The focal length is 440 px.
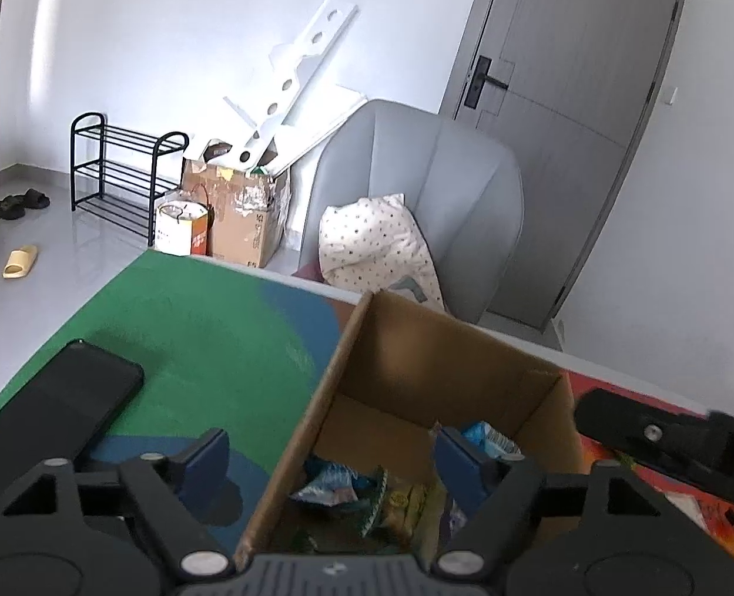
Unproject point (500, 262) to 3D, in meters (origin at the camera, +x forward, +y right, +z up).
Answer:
(0.955, 0.301, 0.083)

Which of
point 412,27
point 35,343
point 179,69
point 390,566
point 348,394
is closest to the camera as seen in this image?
point 390,566

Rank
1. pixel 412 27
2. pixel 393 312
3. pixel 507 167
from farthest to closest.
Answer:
pixel 412 27
pixel 507 167
pixel 393 312

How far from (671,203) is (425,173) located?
1.069 m

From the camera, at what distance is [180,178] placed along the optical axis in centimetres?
174.2

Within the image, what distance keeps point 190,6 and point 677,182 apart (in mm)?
2168

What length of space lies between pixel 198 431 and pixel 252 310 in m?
0.159

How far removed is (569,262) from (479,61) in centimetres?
103.2

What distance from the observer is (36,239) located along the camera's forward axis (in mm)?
1639

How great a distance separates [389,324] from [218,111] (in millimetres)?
1676

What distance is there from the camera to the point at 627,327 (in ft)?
4.805

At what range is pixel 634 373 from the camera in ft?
4.365

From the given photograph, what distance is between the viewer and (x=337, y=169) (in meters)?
0.939

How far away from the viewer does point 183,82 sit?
5.734 ft

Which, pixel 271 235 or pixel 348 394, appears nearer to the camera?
pixel 348 394

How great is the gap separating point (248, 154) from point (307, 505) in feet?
5.784

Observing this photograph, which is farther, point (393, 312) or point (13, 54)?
point (13, 54)

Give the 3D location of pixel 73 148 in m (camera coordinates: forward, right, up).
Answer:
(1.754, -1.454, 0.793)

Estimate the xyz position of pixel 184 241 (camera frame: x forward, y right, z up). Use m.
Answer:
(1.622, -0.720, 0.236)

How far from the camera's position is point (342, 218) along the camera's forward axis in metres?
0.890

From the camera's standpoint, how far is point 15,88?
5.771 feet

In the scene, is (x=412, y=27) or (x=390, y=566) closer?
(x=390, y=566)

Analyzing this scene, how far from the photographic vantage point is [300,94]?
173.0 cm
